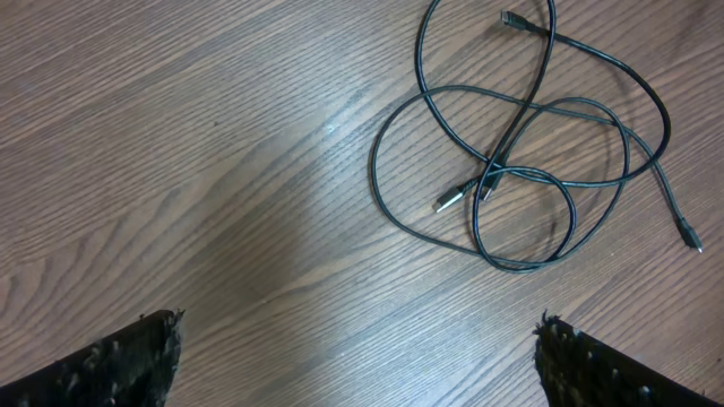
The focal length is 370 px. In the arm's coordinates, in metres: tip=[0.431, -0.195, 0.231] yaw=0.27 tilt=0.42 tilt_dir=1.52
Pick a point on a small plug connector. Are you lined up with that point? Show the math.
Small plug connector: pixel (687, 232)
Where the gripper would land: (324, 226)
Error right in the image ≈ 0.366 m
Error up in the image ≈ -0.006 m
Image right, in the arm's axes = (cos(yaw), sin(yaw)) = (cos(0.27), sin(0.27)) = (0.964, 0.267)
Image up, in the arm's axes = (-sin(yaw), cos(yaw)) = (-0.267, 0.964)
Move = error right × image right + error up × image up = 0.366 × (0.964, 0.267) + (-0.006) × (-0.267, 0.964) = (0.354, 0.092) m
New position = tip + move = (0.431, -0.195) + (0.354, 0.092) = (0.785, -0.103) m
Length of the move = √(0.354² + 0.092²) = 0.366 m
Lined up (within 0.02 m)? 0.366 ≥ 0.02, so no
